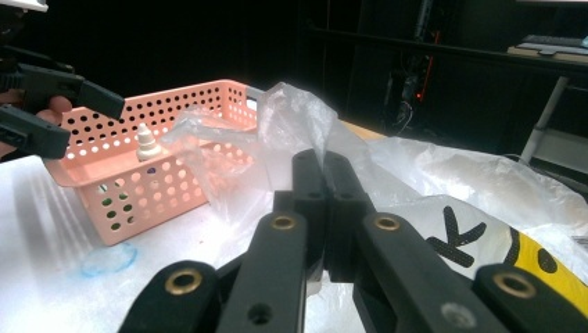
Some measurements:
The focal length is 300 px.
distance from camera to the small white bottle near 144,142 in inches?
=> The camera is 14 inches from the small white bottle near 144,142.
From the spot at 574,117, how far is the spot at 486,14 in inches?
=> 27 inches or so.
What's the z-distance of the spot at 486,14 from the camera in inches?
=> Its depth is about 61 inches.
